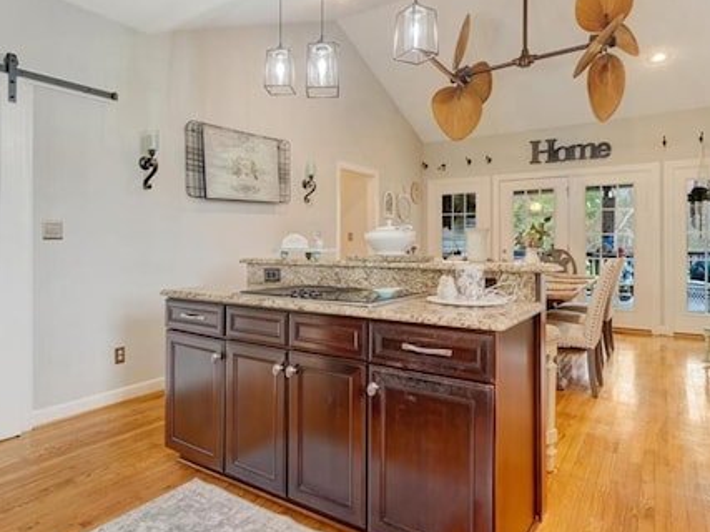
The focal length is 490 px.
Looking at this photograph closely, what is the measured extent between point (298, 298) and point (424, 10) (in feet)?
5.20

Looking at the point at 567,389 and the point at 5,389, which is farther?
the point at 567,389

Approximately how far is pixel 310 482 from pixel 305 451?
124 millimetres

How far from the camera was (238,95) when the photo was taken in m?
4.15

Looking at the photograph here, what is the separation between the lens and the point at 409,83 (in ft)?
20.5

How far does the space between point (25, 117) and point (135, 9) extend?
103cm

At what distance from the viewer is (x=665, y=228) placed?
5936 mm

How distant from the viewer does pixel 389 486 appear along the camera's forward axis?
1.78m

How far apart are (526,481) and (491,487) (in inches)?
16.7

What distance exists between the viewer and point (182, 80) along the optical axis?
3656 millimetres

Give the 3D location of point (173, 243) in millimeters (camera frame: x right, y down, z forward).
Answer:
(-1421, -179, 3683)

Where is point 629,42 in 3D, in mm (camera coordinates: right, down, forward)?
(1987, -1638, 3611)

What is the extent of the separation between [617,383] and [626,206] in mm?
2923

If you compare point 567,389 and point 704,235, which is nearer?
point 567,389

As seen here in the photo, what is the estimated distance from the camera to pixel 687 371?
439 centimetres

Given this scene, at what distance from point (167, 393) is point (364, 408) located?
122 centimetres

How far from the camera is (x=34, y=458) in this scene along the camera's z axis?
2.50 metres

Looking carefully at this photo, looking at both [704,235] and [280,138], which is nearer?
[280,138]

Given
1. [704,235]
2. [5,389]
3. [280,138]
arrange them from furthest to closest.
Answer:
1. [704,235]
2. [280,138]
3. [5,389]

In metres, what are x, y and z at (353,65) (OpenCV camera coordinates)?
(-0.03, -2.46, 5.81)

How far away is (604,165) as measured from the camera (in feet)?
20.3

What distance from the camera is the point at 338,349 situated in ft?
6.16

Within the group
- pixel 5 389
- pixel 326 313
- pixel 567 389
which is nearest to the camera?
pixel 326 313
